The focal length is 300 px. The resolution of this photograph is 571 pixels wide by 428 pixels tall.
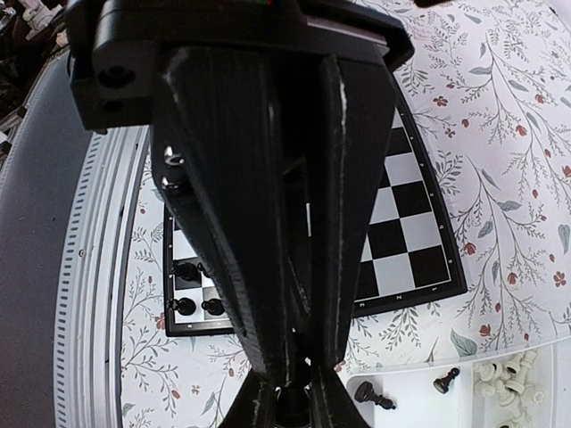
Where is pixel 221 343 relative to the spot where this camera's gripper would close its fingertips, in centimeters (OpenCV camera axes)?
(-6.4, 7.4, 17.6)

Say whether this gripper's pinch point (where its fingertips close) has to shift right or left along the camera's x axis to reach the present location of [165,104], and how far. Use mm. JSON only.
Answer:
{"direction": "left", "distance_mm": 23}

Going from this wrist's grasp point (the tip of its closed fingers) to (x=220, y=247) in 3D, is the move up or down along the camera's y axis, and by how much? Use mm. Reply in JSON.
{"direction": "up", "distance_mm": 45}

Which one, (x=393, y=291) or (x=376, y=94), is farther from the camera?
(x=393, y=291)

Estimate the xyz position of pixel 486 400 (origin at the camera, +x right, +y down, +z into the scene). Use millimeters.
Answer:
(176, 166, 191)

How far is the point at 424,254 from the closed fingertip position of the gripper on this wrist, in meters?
0.19

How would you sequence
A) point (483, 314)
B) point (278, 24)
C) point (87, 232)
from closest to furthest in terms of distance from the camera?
1. point (278, 24)
2. point (483, 314)
3. point (87, 232)

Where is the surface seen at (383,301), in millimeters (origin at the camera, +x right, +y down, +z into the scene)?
(80, 74, 236)

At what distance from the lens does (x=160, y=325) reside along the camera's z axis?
0.29 m

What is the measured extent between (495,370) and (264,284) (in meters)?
0.26

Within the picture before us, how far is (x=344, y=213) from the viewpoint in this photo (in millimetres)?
67

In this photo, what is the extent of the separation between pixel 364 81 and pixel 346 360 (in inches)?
9.44

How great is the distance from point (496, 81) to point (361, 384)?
38.0 centimetres

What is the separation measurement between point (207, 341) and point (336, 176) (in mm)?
263

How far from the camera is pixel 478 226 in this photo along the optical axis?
0.826 ft

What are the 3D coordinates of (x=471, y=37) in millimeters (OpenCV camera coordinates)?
(266, -251, 333)

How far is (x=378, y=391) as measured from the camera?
22.1 centimetres

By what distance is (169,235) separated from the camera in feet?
1.00

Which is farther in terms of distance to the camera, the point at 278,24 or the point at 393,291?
the point at 393,291

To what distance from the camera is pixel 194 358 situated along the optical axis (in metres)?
0.27

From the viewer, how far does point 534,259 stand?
225mm

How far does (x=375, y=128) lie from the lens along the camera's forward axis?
0.220ft

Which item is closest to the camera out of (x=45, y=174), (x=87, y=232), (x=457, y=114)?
(x=457, y=114)

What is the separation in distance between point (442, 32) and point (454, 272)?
341 millimetres

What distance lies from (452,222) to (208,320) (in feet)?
0.81

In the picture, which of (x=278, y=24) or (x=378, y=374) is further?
(x=378, y=374)

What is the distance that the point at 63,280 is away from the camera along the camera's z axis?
340mm
